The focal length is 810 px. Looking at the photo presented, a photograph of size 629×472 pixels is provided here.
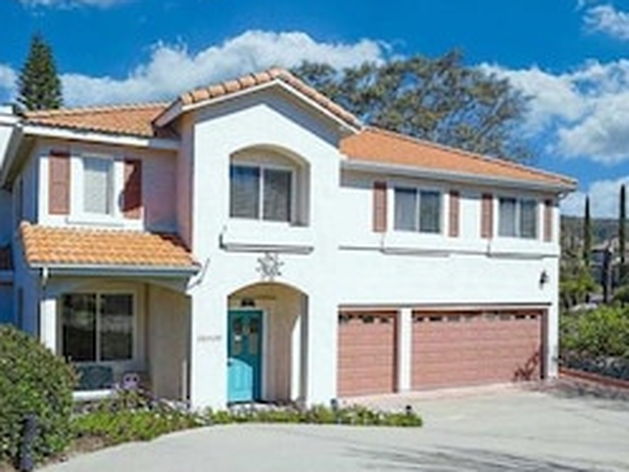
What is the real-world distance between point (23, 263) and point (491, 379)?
12.1 metres

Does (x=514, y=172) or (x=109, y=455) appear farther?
(x=514, y=172)

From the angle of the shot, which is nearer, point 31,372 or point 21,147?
point 31,372

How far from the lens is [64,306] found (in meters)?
16.9

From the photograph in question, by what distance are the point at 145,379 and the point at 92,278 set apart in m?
2.62

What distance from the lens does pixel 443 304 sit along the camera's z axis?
2036 centimetres

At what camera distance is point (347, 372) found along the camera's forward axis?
19.2 metres

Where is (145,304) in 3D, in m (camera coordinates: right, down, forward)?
(-3.66, 1.49, 17.84)

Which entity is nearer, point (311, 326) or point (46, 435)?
point (46, 435)

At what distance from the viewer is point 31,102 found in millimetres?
40967

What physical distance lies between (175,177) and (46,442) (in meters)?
7.93

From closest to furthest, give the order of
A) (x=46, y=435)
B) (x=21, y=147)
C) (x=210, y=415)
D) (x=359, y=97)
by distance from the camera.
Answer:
1. (x=46, y=435)
2. (x=210, y=415)
3. (x=21, y=147)
4. (x=359, y=97)

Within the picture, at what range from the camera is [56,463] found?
10.4m

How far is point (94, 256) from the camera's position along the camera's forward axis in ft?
49.8

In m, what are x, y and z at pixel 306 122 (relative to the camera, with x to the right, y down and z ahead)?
(-0.14, -2.46, 17.60)

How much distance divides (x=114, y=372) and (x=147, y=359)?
2.44 feet

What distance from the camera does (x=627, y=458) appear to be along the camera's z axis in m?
11.7

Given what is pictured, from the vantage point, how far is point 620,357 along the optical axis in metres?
22.4

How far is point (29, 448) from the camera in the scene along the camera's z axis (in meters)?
9.79

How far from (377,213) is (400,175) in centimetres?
109

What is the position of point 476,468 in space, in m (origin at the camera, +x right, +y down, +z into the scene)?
(2.14, 3.07, 10.53)

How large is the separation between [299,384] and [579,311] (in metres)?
13.9

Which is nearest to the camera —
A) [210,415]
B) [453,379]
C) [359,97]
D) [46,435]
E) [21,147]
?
[46,435]
